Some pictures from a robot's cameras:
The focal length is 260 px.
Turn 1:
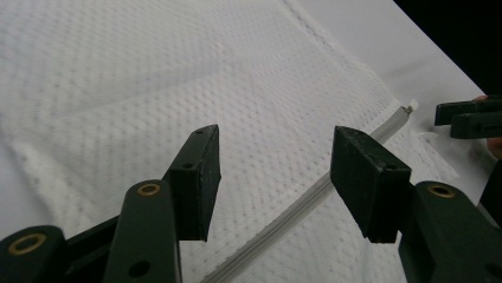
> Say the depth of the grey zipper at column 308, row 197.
18.5 centimeters
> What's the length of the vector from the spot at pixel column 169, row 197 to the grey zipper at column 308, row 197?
13.5 centimeters
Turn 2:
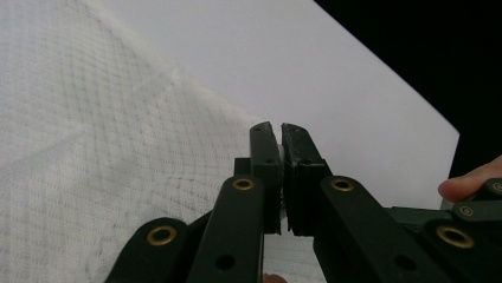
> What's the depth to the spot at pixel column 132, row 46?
18.5 centimeters
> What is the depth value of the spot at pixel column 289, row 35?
28.0 centimeters
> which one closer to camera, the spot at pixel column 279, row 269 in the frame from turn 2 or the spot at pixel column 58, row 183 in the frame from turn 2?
the spot at pixel column 58, row 183 in the frame from turn 2
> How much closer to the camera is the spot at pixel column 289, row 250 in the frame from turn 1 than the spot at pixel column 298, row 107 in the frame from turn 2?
6.6 centimeters
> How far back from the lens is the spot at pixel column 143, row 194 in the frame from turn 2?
14.0 centimeters
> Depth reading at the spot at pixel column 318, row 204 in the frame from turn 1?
18.6 centimeters
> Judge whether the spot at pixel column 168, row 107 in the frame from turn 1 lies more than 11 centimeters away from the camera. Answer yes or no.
yes
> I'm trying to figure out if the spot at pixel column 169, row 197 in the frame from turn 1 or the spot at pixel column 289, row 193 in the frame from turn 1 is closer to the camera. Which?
the spot at pixel column 169, row 197 in the frame from turn 1
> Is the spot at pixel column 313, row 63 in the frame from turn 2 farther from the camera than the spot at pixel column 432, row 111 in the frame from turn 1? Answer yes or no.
no
